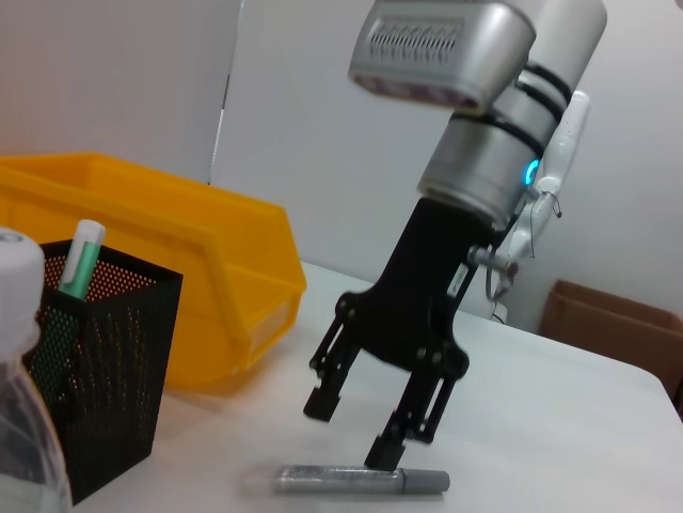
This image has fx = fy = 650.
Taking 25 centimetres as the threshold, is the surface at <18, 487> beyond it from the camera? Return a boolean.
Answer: False
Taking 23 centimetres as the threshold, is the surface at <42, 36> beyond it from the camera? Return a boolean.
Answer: True
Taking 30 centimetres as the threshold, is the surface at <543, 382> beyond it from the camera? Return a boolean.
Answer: True
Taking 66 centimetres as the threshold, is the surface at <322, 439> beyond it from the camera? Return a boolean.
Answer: False
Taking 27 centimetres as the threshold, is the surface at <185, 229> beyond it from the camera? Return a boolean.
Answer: True
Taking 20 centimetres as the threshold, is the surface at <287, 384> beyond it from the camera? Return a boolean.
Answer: True
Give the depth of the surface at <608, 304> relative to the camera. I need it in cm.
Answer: The z-distance from the camera to the surface at <608, 304> is 268.4 centimetres.
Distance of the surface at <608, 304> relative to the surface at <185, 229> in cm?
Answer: Measured point to point, the surface at <185, 229> and the surface at <608, 304> are 258.8 centimetres apart.
